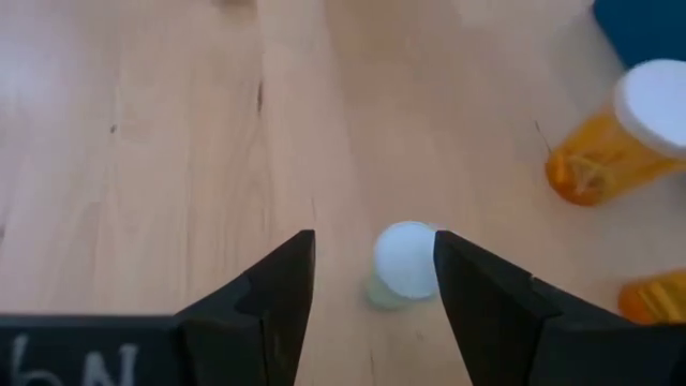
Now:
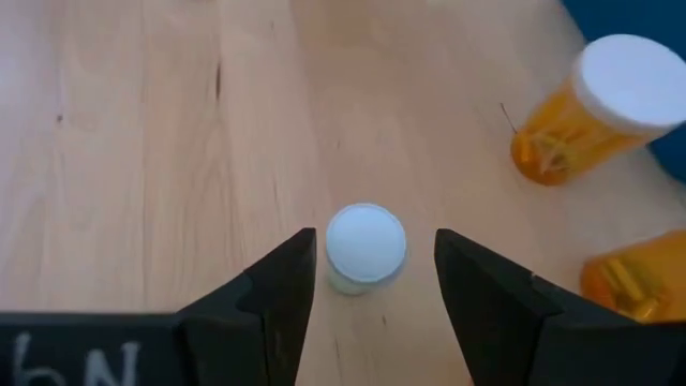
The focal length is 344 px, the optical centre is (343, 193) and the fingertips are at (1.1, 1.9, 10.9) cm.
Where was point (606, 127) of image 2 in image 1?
[648, 152]
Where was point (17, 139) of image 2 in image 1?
[75, 148]
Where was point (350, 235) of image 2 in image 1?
[395, 251]
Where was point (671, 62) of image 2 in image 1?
out of view
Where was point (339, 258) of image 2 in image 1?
[385, 274]
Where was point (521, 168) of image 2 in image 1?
[556, 188]
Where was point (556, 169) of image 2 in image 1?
[593, 191]
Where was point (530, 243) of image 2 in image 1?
[565, 265]
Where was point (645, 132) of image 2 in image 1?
out of view
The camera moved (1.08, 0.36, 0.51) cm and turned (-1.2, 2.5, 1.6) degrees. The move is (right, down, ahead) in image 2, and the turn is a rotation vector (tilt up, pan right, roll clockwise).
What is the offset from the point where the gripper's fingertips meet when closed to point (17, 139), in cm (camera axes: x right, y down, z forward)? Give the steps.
In image 1: (75, 148)
Lens distortion: small
Without the rotation = (75, 148) rotated by (1.2, -2.5, -1.6) degrees = (48, 147)
Shift in x = 48 − 17 = 31 px
Pixels from centre = 48 − 343 = -295 px
Depth = (focal length × move right − pixels from centre × move ahead) ÷ shift = (344 × 1.08 − (-295) × 0.51) ÷ 31 = (371.52 − (-150.45)) ÷ 31 = 521.97 ÷ 31 = 16.8 cm
Right of the camera ≈ -16.1 cm
Down from the camera ≈ -2.6 cm
From the fingertips = (right, down, depth) − fingertips = (-16.1, -2.6, 16.8) − (1.1, 1.9, 10.9) = (-17.2, -4.5, 5.9) cm
Between the fingers? no
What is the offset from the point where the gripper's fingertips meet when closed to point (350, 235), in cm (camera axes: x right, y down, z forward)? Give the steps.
In image 1: (395, 251)
Lens distortion: small
Without the rotation = (395, 251) rotated by (1.2, -2.5, -1.6) degrees = (381, 242)
Shift in x = 381 − 350 = 31 px
Pixels from centre = 381 − 343 = 38 px
Depth = (focal length × move right − pixels from centre × move ahead) ÷ shift = (344 × 1.08 − 38 × 0.51) ÷ 31 = (371.52 − 19.38) ÷ 31 = 352.14 ÷ 31 = 11.4 cm
Right of the camera = (x − centre x) × depth ÷ focal length = (350 − 343) × 11.4 ÷ 344 = 0.2 cm
Down from the camera = (y − centre y) × depth ÷ focal length = (235 − 193) × 11.4 ÷ 344 = 1.4 cm
From the fingertips = (right, down, depth) − fingertips = (0.2, 1.4, 11.4) − (1.1, 1.9, 10.9) = (-0.9, -0.5, 0.5) cm
Between the fingers? maybe
